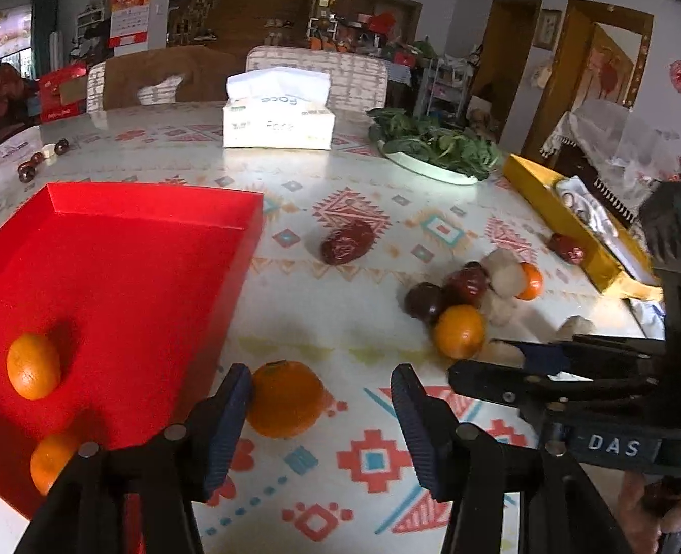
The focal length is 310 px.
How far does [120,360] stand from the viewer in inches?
5.26

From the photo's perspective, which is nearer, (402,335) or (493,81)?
(402,335)

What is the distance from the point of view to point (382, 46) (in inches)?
90.60

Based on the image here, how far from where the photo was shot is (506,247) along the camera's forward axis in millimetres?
299

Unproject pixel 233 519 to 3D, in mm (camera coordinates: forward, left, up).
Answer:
(97, 44, -102)

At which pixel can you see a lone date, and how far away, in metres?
(348, 243), 0.213 metres

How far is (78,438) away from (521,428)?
244mm

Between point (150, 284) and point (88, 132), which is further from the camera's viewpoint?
point (88, 132)

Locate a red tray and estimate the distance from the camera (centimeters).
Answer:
(122, 251), 19.1 centimeters

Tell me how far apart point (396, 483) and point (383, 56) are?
3.00m

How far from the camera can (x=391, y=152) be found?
1.257 feet

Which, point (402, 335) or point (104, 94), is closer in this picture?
point (402, 335)

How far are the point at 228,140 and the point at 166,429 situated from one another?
0.35m

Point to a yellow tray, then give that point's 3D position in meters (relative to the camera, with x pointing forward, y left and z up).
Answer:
(574, 221), at (0.325, -0.311, 0.077)

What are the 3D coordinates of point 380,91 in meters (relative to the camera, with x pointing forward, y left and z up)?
(0.797, -0.122, 0.543)

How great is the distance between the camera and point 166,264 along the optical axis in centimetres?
19.0

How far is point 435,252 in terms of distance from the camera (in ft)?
0.86

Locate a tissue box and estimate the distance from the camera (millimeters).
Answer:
(278, 114), 333 millimeters

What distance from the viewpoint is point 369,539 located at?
0.10 metres

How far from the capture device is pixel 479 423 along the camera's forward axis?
15.1cm

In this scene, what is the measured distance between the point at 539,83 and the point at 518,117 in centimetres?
47.7

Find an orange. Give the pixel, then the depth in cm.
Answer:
[285,398], 10.6 cm
